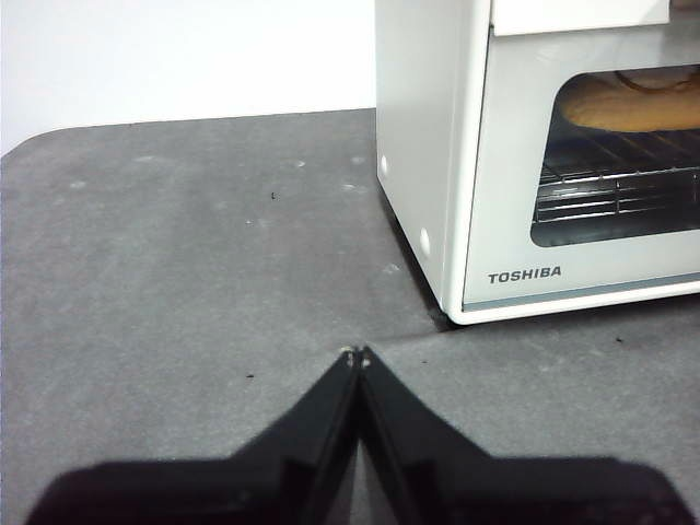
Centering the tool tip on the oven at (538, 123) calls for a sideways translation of 7.6 cm right.
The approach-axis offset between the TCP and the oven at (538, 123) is 11.6 cm.
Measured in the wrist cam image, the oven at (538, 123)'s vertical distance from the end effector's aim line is 5.2 cm up.
